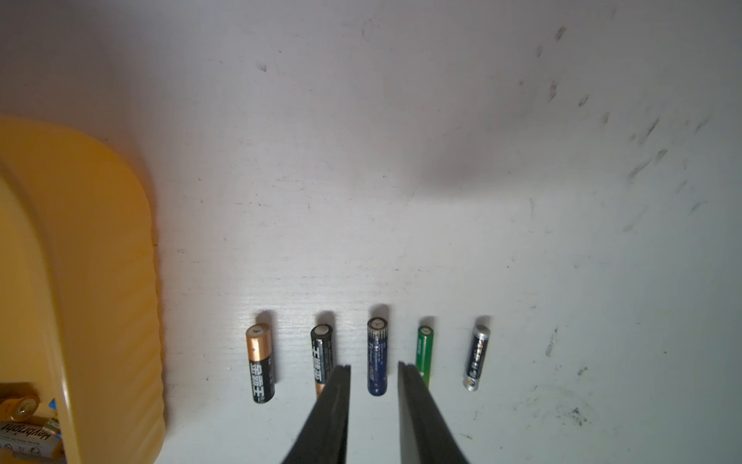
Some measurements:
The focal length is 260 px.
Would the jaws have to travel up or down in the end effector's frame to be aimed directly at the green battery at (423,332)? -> down
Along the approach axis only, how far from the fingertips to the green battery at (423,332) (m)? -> 0.058
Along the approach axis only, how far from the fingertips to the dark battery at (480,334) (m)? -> 0.059
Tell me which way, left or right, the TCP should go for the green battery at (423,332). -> right
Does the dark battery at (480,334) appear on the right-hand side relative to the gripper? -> yep
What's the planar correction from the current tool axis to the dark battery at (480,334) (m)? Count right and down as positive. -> (0.069, 0.041)
